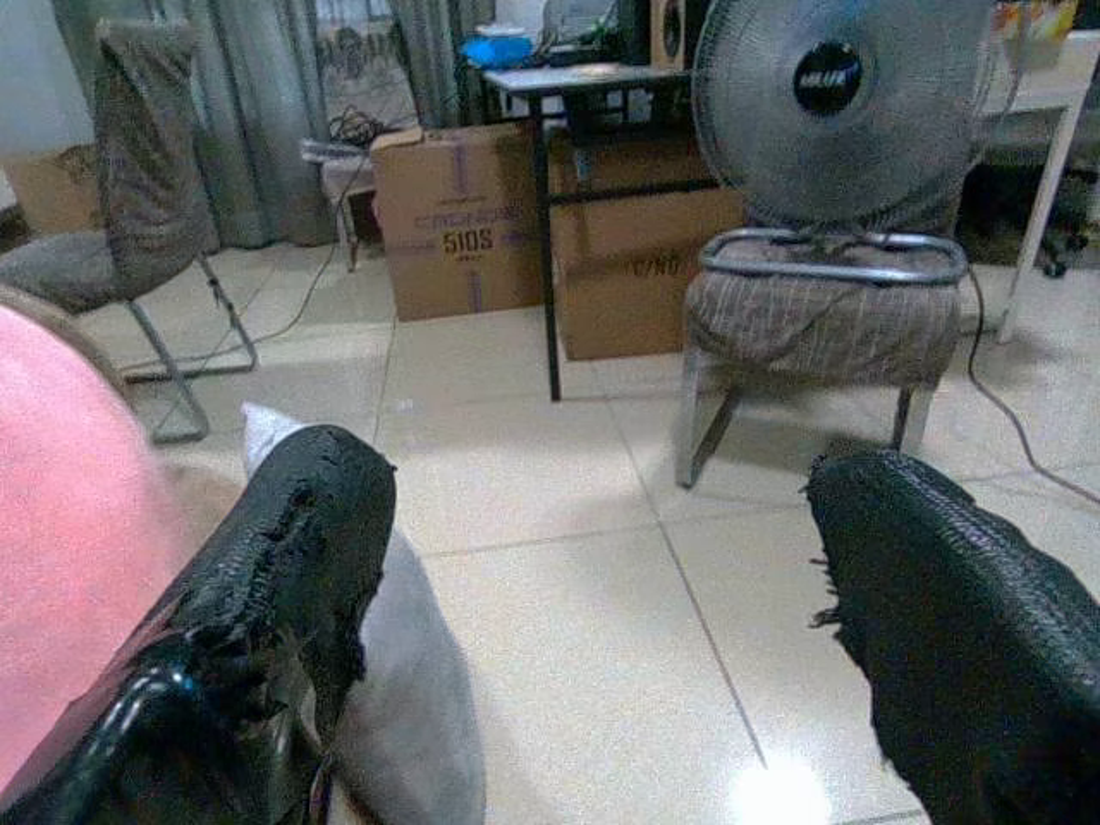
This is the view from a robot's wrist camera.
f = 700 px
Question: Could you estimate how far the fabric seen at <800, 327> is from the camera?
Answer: 105.0 centimetres

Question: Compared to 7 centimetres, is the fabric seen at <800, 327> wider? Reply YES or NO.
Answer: YES

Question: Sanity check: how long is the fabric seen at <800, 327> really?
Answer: 38.4 centimetres

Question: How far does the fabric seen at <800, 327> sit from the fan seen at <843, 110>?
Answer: 31.4 centimetres

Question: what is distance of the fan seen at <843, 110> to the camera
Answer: 99.6 centimetres

